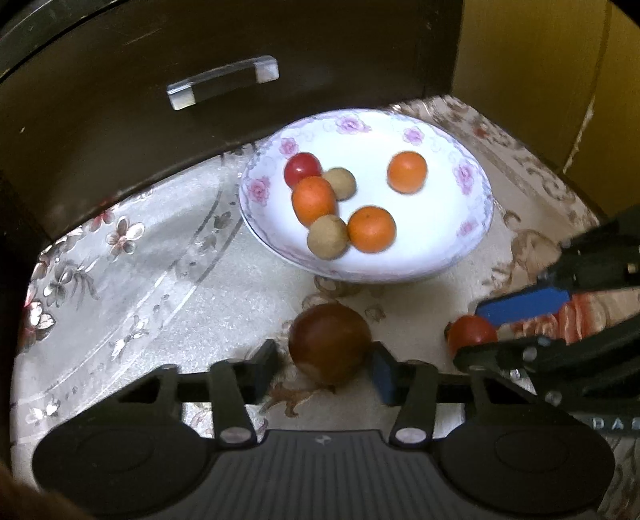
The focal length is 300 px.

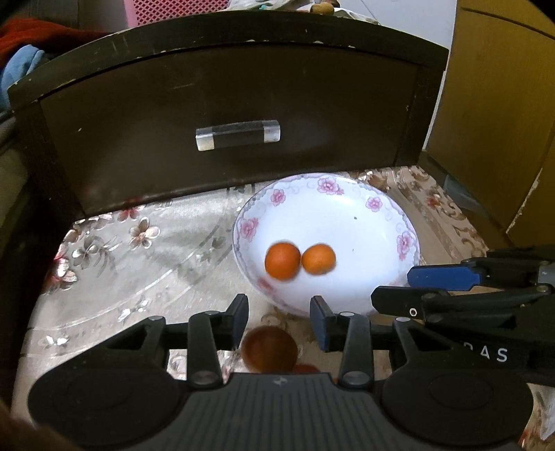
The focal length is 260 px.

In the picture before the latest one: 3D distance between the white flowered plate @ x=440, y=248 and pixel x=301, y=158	11.6 centimeters
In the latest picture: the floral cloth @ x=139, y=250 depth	25.5 centimeters
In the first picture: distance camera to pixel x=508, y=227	20.2 centimeters
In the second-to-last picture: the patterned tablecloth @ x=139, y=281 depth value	19.2 centimeters
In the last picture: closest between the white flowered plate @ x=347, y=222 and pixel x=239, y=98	pixel x=239, y=98
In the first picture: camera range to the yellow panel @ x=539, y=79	44.5 centimeters
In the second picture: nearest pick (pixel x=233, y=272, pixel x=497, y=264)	pixel x=497, y=264
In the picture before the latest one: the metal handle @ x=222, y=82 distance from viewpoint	18.3 centimeters
